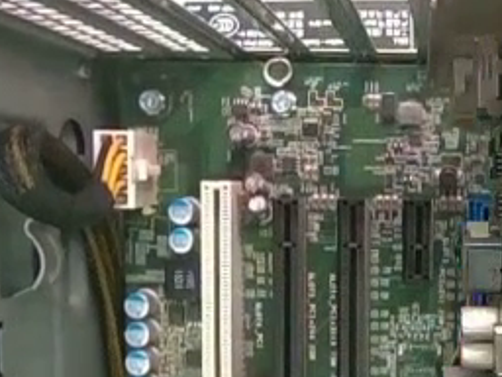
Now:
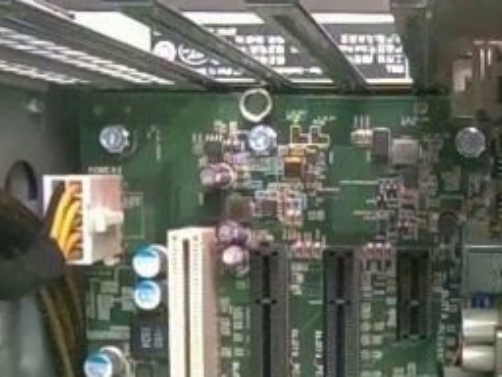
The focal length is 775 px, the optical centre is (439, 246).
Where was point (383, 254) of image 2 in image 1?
[390, 205]
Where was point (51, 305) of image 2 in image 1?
[96, 248]
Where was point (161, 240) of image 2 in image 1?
[193, 192]
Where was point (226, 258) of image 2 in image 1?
[252, 206]
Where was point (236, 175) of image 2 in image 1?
[260, 135]
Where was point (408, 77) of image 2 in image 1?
[413, 47]
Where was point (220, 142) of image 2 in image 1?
[246, 105]
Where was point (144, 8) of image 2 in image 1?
out of view
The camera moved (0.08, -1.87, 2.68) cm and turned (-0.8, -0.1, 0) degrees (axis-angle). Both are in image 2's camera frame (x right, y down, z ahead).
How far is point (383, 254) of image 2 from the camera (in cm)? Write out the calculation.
Match in image 1: (390, 205)
Lens distortion: small
With the camera's turn undone = (390, 205) rotated by (0.8, 0.1, 0) degrees = (391, 194)
Shift in y = 194 - 254 = -60 px
Pixels from centre = 194 - 246 = -52 px
Depth = (focal length · move down - pixels from centre · move ahead) / shift = (775 · (-1.87) - (-52) · 2.68) / (-60) = (-1449.25 - (-139.36)) / (-60) = -1309.89 / (-60) = 21.8 cm
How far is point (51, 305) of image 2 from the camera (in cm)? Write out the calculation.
Match in image 1: (96, 248)
Lens distortion: small
With the camera's turn undone = (96, 248) rotated by (0.8, 0.1, 0) degrees = (98, 237)
Shift in y = 237 - 305 = -68 px
Pixels from centre = 237 - 246 = -9 px
Depth = (focal length · move down - pixels from centre · move ahead) / shift = (775 · (-1.87) - (-9) · 2.68) / (-68) = (-1449.25 - (-24.12)) / (-68) = -1425.13 / (-68) = 21.0 cm
